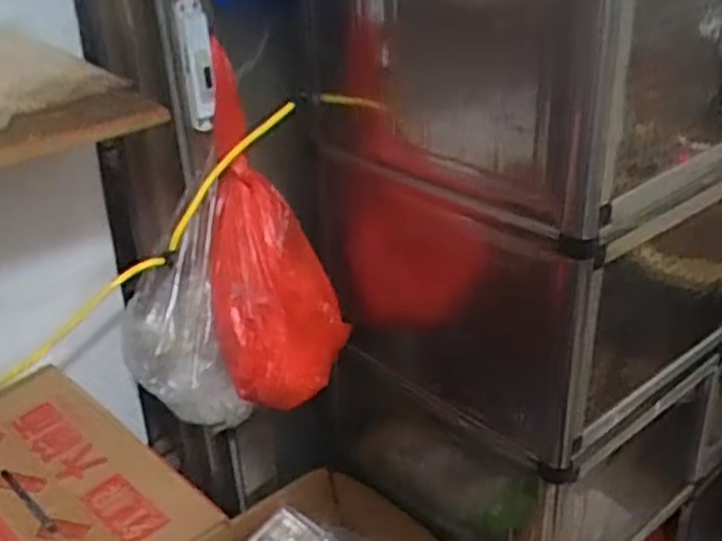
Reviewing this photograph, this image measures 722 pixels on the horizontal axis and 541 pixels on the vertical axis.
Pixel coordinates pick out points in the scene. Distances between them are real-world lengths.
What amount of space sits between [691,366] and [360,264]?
1.485 feet

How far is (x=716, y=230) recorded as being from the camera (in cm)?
99.8

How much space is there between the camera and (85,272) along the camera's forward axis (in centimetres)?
102.8

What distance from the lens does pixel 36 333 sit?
1.07 metres

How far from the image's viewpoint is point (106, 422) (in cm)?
90.4

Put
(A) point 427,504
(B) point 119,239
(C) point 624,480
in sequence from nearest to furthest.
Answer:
(B) point 119,239 < (C) point 624,480 < (A) point 427,504

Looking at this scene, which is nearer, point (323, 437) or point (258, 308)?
point (258, 308)

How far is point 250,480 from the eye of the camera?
1.17 m

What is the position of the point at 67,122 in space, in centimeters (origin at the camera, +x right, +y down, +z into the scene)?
(-26.7, -13.5, 75.5)

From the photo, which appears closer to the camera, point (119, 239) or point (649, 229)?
point (649, 229)

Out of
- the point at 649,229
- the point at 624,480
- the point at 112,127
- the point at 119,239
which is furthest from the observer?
the point at 624,480

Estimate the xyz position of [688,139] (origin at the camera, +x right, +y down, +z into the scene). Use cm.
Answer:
(43.4, -17.3, 108.6)

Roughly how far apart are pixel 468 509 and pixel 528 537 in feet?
0.37

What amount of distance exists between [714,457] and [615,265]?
0.65 metres

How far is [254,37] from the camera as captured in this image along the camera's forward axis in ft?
3.21

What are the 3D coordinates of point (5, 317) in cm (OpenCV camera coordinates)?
(-45.0, 5.9, 105.1)

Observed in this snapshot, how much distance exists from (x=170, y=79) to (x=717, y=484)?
1.09 m

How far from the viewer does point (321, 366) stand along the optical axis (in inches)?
39.46

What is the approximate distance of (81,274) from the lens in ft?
3.38

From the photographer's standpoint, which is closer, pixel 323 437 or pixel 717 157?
pixel 717 157

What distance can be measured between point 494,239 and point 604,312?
14.4cm

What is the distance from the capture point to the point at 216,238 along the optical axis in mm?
925

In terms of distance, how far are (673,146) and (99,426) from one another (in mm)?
763
